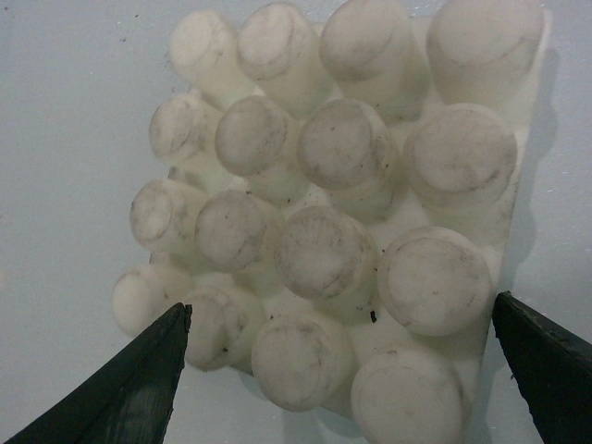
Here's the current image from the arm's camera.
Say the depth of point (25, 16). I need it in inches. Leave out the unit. 9.1
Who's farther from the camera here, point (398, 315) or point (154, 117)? point (154, 117)
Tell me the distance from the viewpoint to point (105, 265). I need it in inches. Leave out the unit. 7.4
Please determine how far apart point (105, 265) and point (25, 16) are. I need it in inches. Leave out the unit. 6.9
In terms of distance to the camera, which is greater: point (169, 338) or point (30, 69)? point (30, 69)
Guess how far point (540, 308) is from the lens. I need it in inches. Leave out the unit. 4.2
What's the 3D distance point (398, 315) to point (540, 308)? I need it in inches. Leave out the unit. 2.0
